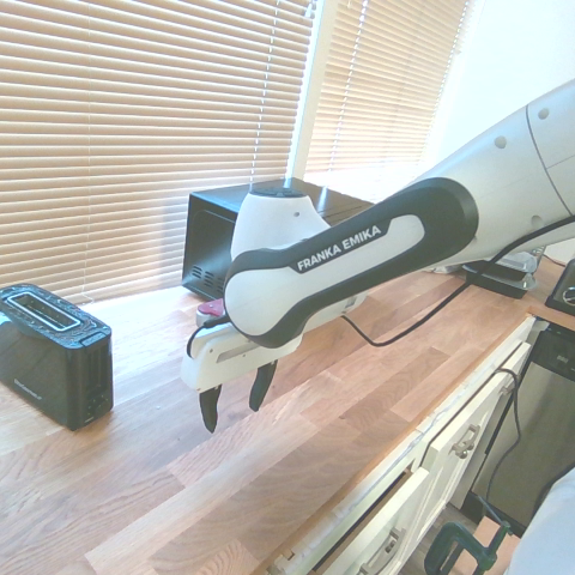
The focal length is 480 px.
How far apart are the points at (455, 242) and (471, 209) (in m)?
0.026
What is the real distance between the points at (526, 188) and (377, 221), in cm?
10.5
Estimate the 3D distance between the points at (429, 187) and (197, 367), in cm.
34.5
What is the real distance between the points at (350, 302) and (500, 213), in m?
0.196
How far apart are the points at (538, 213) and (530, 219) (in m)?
0.007
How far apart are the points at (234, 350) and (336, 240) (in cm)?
26.4
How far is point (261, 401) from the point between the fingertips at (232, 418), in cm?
5.0
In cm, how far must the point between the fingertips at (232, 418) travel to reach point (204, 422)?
5.1
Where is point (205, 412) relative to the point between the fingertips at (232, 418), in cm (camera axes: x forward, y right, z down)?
-4.7, -3.5, -2.1
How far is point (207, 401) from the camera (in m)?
0.648
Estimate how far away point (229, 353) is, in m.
0.609
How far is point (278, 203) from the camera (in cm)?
53.2
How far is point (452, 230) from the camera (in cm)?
35.1
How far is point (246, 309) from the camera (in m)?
0.453
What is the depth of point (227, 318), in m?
0.594
